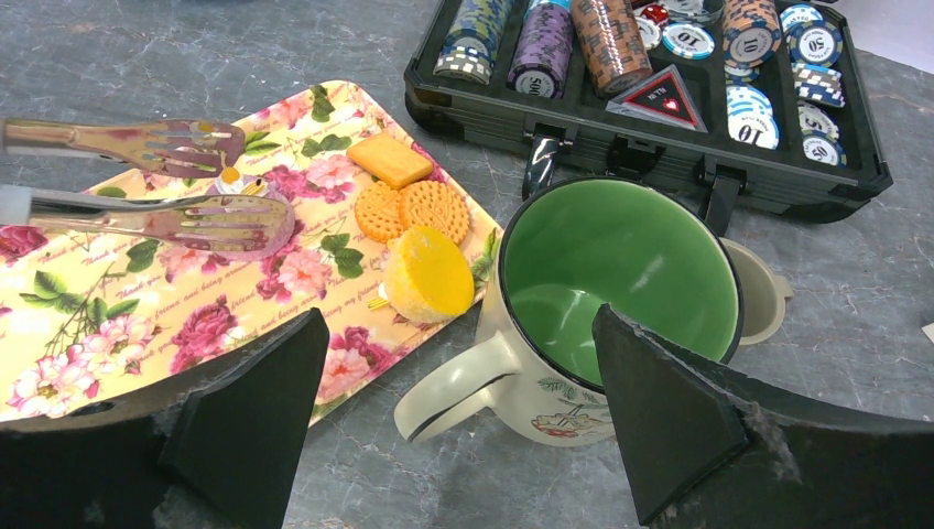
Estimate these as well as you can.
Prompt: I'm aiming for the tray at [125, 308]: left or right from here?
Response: left

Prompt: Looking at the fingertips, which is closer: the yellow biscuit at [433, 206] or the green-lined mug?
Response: the green-lined mug

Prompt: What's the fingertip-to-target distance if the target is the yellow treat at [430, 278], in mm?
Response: about 111 mm

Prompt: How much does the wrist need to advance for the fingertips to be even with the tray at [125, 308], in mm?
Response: about 74 mm

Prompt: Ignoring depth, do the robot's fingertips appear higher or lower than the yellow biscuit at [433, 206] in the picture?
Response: lower

